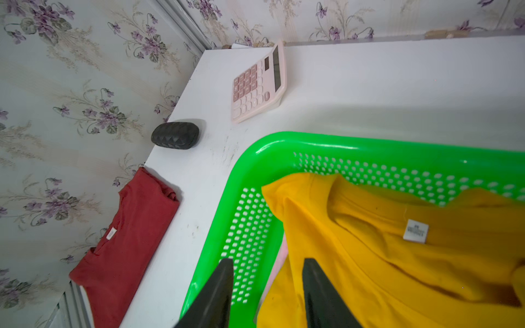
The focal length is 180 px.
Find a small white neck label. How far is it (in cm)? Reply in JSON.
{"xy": [416, 230], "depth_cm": 15.0}
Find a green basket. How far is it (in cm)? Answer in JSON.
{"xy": [431, 171], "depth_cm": 14.6}
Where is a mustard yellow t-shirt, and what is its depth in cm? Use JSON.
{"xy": [451, 281], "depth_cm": 13.3}
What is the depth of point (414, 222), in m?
0.15
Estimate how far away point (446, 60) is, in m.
0.24
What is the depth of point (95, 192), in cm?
50.1
